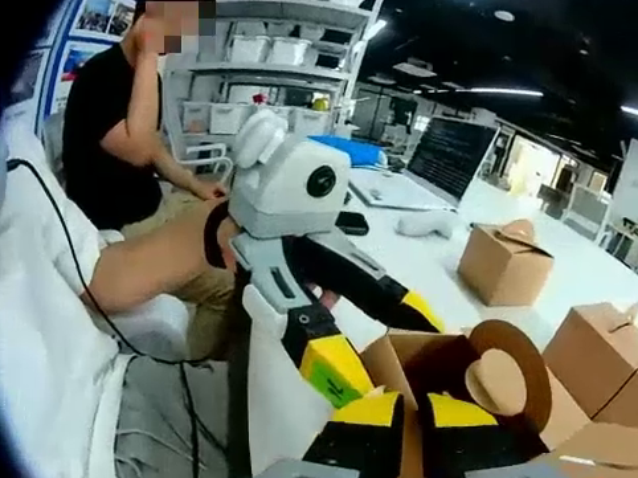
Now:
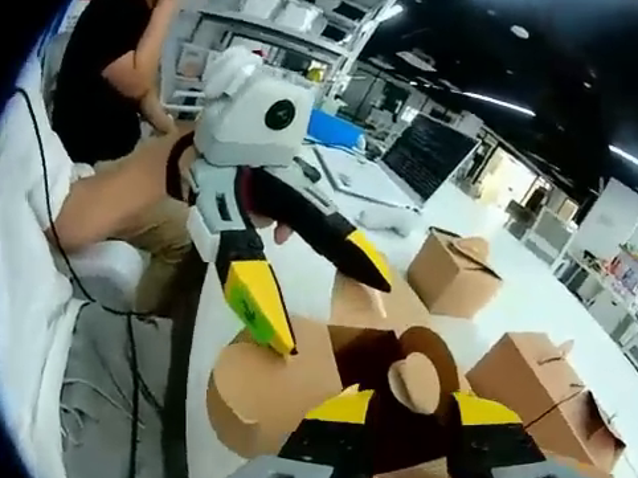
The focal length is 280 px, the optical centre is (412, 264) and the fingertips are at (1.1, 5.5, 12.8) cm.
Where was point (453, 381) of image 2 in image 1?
[539, 368]
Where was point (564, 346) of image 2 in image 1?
[631, 310]
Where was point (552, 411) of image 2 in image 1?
[633, 377]
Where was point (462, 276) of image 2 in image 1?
[514, 260]
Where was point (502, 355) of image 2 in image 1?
[572, 330]
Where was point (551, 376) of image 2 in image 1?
[624, 343]
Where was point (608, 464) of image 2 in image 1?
out of view
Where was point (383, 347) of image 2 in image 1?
[453, 352]
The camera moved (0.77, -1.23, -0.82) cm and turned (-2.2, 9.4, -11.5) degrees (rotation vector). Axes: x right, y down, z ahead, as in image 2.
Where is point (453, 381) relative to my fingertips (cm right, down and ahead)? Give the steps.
In image 1: (539, 368)
Lens distortion: too large to triangulate
Estimated depth ~ 13.8 cm
Right of the camera ~ 2.2 cm
Down from the camera ~ 6.2 cm
Offset = (right, down, depth) - fingertips = (2.2, 6.2, 13.8) - (1.1, 5.5, 12.8) = (1.1, 0.7, 1.0) cm
Would closing now pinch that exact spot? maybe
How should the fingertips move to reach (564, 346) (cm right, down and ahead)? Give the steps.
In image 1: (631, 310)
Lens distortion: too large to triangulate
Estimated depth ~ 26.8 cm
Right of the camera ~ 16.9 cm
Down from the camera ~ 9.1 cm
Offset = (right, down, depth) - fingertips = (16.9, 9.1, 26.8) - (1.1, 5.5, 12.8) = (15.8, 3.6, 14.0) cm
Would closing now pinch that exact spot? no
